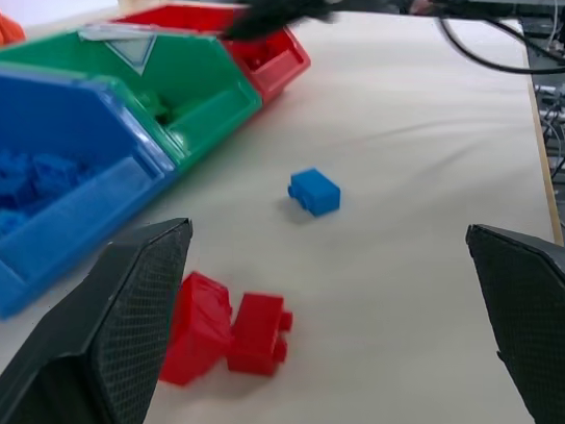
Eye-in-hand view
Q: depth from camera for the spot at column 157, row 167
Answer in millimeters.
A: 247 mm.
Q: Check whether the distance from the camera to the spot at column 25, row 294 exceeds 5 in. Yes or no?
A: Yes.
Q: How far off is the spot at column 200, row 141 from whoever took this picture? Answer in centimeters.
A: 28.3 cm.
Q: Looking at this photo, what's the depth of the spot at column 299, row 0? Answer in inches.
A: 9.5 in.
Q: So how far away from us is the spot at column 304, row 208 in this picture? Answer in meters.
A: 0.269 m.
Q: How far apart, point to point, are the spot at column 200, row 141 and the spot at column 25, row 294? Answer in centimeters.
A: 14.2 cm.
